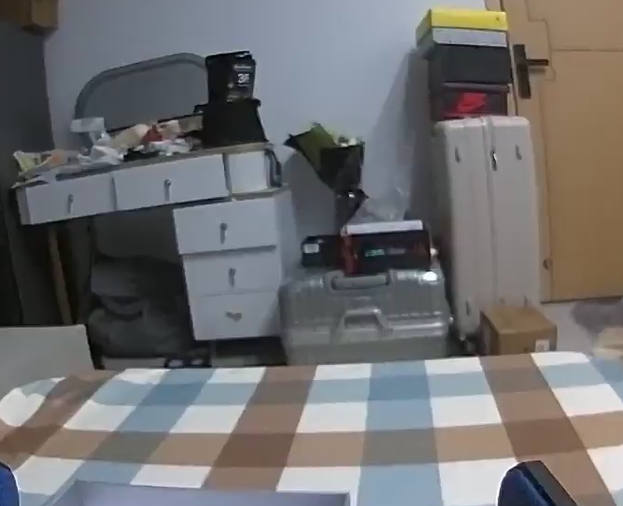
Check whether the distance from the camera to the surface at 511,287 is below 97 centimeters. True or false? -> false
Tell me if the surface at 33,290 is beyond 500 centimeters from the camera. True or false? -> false
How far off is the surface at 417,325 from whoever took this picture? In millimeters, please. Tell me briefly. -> From the lens, the surface at 417,325 is about 1566 millimeters away.
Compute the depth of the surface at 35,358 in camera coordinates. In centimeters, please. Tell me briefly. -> Looking through the camera, the surface at 35,358 is about 66.7 centimeters away.
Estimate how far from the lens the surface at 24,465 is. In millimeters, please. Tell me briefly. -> The range from the camera to the surface at 24,465 is 471 millimeters.
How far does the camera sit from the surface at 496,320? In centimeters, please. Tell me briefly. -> In camera coordinates, the surface at 496,320 has a depth of 157.1 centimeters.
